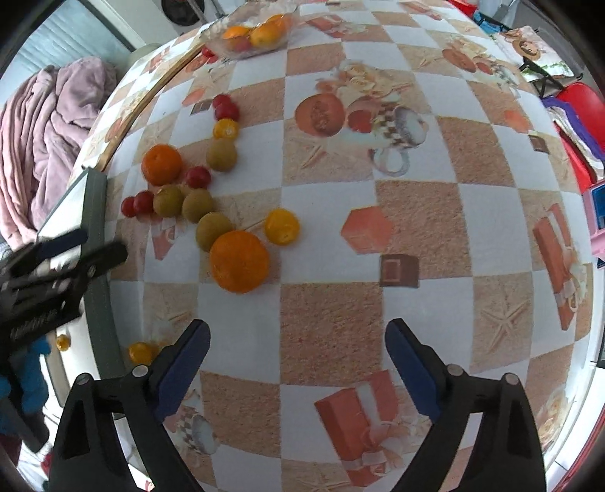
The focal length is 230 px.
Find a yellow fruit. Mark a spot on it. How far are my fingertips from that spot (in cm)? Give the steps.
Where the fingertips would meet: at (298, 322), depth ≈ 12.9 cm
Yellow fruit: at (282, 226), depth ≈ 13.5 cm
Forward = object depth - fingertip depth = 13.5 - 12.9 = 0.6 cm
Right of the fingertips ≈ -0.9 cm
Down from the fingertips ≈ -5.5 cm
Total distance = √(forward² + right² + down²) = √(0.6² + (-0.9)² + (-5.5)²) = 5.6 cm
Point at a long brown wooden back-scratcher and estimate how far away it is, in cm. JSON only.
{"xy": [123, 130], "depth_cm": 22.5}
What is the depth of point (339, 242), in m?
0.14
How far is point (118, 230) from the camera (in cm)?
19.4
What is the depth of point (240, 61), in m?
0.20
